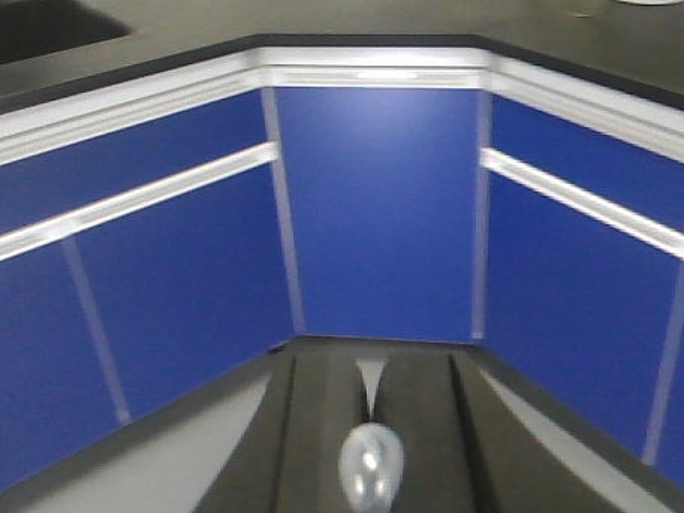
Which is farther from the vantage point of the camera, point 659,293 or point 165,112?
point 165,112

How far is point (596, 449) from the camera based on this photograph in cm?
137.8

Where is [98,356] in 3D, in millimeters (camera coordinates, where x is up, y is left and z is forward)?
(-168, 411, 1287)

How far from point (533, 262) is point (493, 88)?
0.310m

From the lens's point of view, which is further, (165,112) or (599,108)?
(165,112)

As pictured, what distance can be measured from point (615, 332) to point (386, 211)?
446 mm

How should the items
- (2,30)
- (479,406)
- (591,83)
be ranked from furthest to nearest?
(2,30), (591,83), (479,406)

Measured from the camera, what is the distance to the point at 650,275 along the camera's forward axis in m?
1.073

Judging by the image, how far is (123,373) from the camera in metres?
1.331

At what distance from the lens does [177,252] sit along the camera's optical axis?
129.0 centimetres

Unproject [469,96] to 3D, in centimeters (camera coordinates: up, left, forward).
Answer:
(26.6, -21.2, 120.8)

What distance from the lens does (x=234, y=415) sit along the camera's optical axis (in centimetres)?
146.0

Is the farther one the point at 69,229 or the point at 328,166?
the point at 328,166

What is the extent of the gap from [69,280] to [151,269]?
134 mm

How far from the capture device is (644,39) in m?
1.065

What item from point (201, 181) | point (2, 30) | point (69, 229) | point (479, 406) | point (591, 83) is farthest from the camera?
point (2, 30)

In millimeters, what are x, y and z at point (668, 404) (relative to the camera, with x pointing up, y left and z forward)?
(-229, -505, 1150)

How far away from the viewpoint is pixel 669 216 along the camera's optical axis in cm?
100.5

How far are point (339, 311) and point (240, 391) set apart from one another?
9.90 inches

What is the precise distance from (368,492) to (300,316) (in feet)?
4.750

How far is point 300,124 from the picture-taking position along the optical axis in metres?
1.281

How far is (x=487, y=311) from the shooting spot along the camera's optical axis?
57.02 inches

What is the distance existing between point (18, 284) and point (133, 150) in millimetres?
266
